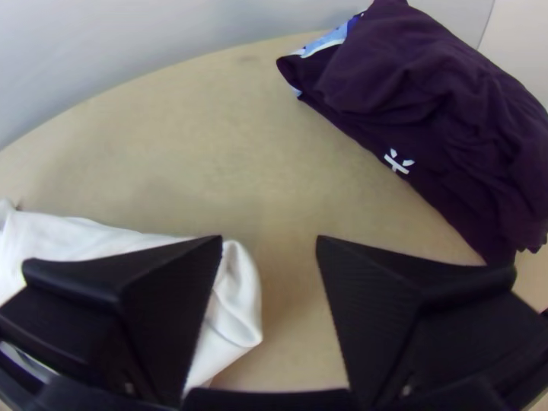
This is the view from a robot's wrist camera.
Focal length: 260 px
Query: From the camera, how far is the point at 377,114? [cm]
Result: 19.1 cm
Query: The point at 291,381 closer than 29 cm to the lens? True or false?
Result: true
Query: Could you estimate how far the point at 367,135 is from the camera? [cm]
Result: 22.1 cm
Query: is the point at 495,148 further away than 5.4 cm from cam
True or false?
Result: true
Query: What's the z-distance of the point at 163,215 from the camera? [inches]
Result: 9.6 in
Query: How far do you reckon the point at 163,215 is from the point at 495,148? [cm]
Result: 29.1 cm
